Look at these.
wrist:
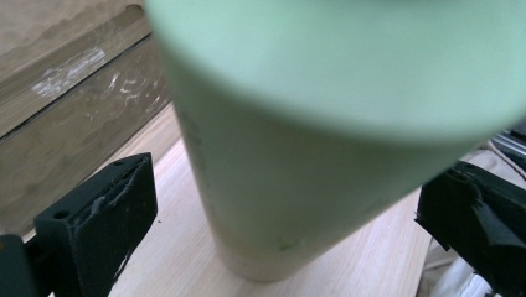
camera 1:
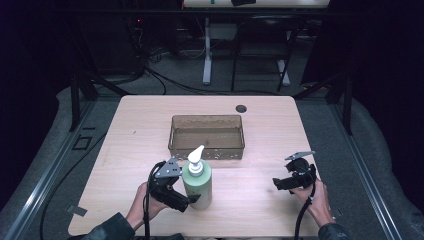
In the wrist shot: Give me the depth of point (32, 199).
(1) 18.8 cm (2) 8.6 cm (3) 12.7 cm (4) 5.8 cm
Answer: 1
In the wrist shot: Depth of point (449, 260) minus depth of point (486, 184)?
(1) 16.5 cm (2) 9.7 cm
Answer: 1
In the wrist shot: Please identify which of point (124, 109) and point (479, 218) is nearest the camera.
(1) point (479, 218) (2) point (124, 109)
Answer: 1
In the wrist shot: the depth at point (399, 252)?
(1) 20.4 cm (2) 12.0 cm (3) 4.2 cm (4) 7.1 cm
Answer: 1
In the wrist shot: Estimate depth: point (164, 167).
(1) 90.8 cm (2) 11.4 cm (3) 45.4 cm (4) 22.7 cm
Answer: 4
